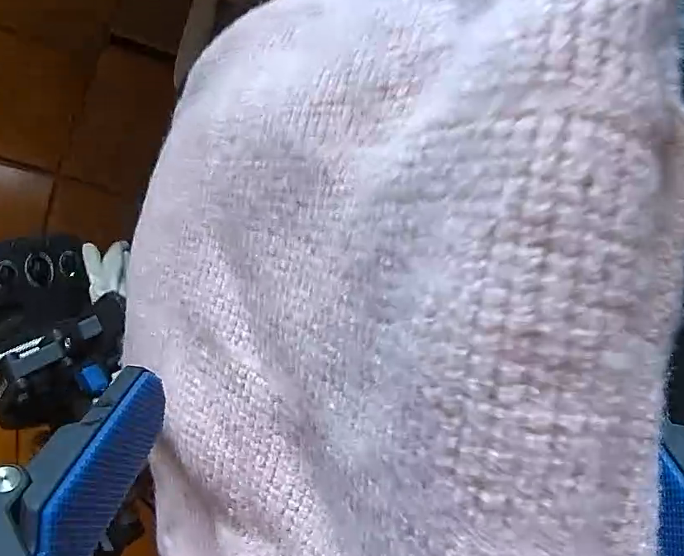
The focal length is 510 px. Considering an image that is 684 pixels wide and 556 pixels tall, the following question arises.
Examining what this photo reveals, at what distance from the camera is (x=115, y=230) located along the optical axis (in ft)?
3.67

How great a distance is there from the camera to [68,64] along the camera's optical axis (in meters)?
1.06

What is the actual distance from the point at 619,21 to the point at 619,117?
13mm

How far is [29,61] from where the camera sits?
1008mm

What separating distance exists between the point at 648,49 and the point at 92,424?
10.6 centimetres

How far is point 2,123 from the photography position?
972 millimetres

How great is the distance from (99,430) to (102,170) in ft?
3.92

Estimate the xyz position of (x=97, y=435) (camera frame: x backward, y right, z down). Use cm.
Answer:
(-7.8, -4.2, 2.8)

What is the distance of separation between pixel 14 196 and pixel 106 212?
0.23 metres

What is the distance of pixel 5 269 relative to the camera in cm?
28.3

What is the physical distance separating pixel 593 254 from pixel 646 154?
15 millimetres

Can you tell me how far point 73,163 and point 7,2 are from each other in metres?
0.50

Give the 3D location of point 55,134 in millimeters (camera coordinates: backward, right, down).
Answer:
(-1049, -693, -321)

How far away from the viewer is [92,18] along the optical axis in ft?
3.61

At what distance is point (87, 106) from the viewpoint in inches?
43.06

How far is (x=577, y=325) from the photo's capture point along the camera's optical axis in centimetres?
5.5

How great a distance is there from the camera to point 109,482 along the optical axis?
0.254 feet

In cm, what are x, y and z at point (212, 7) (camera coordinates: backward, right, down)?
(-86.7, -25.9, -51.6)
